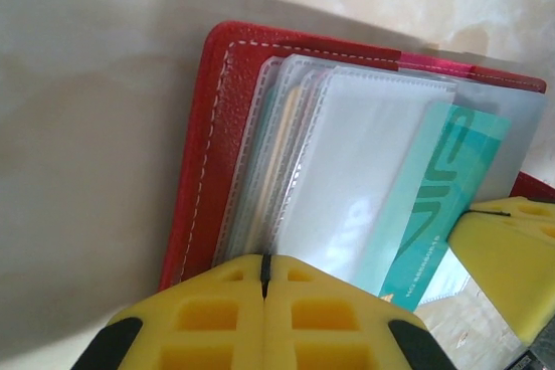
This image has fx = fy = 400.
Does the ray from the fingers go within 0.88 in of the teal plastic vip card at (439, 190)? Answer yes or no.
no
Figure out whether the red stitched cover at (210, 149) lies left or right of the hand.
left
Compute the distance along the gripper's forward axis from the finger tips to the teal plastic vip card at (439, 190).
3.7 cm
